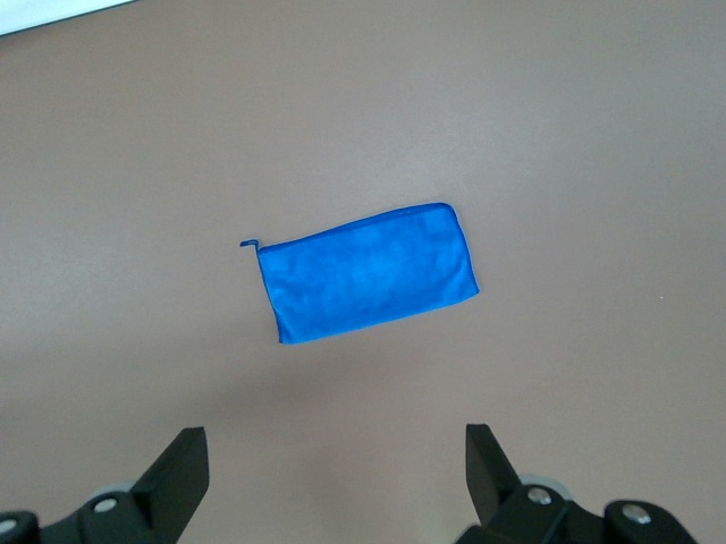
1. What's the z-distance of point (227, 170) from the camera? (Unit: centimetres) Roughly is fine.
63
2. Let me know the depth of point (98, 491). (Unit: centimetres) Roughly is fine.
68
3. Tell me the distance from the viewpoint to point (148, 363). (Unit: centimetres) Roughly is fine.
66
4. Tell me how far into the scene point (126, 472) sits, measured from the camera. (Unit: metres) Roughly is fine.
0.67
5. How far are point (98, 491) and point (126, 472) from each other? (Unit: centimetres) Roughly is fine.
6
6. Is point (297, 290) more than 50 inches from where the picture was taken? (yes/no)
No.
